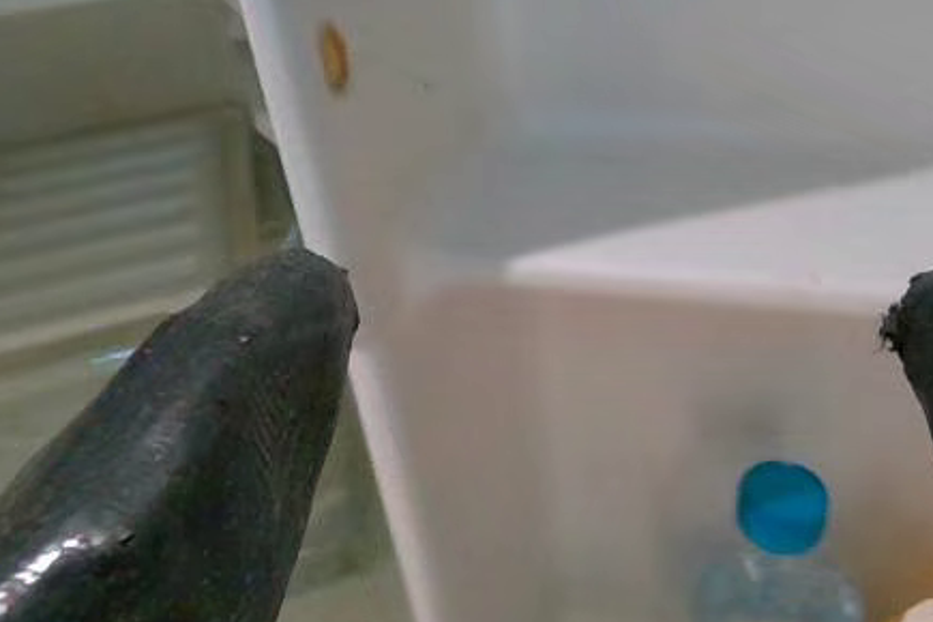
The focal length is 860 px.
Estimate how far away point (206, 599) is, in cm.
6.4
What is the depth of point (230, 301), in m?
0.079
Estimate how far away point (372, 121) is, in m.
0.174
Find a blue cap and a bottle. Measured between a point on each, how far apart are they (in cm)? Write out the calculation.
Blue cap: pixel (781, 507), depth ≈ 24.1 cm
Bottle: pixel (775, 610), depth ≈ 26.4 cm
Offset in the image plane ≈ 3.9 cm
Depth offset = 26.4 - 24.1 = 2.3 cm
Straight-line distance = √(offset in the image plane² + depth offset²) = √(3.9² + 2.3²) = 4.5 cm
